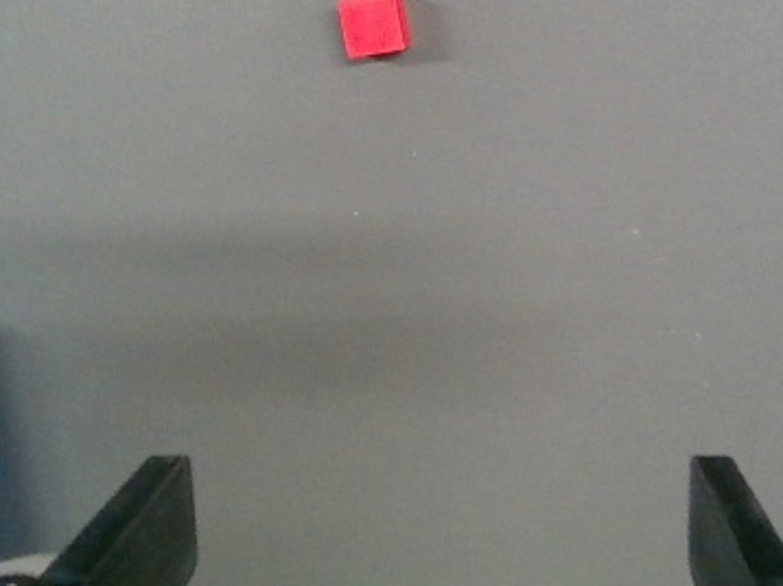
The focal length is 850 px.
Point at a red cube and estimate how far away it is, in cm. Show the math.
Pixel: (375, 16)
Endpoints: (343, 29), (406, 19)
Apparent size = sqrt((406 - 343)^2 + (29 - 19)^2) = 64 px
Physical size: about 4.2 cm
Depth = focal length * physical size / apparent size = 850 * 4.2 / 64 = 55.8 cm
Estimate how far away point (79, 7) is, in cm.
55.8
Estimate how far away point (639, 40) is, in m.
0.550
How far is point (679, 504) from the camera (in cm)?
61.6
